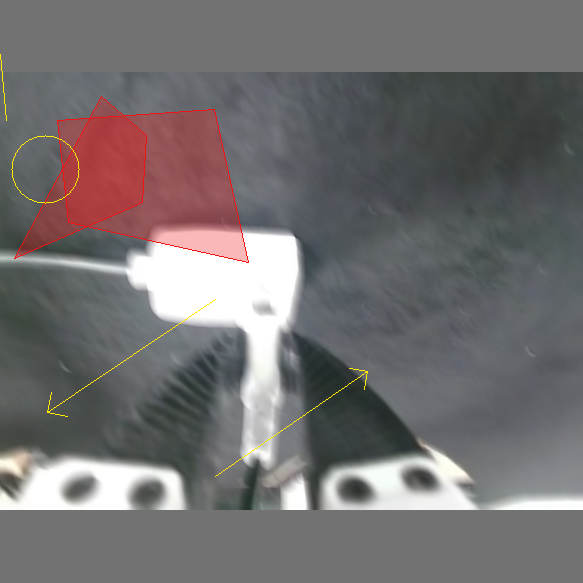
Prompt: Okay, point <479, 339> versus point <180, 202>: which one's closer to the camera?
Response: point <180, 202>

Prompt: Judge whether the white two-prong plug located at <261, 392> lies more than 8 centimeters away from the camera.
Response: yep

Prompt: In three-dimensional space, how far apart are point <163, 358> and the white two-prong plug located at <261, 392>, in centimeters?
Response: 7.4 centimeters

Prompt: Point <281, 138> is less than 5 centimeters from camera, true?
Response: nope

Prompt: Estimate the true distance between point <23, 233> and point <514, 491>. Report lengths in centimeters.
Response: 33.3 centimeters

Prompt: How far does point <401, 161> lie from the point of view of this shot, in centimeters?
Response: 12.5 centimeters

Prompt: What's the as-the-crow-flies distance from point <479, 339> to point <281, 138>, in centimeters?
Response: 12.4 centimeters

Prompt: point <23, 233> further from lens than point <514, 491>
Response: nope

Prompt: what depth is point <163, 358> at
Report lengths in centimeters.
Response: 18.4 centimeters

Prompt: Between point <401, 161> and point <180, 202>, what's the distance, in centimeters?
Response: 6.9 centimeters

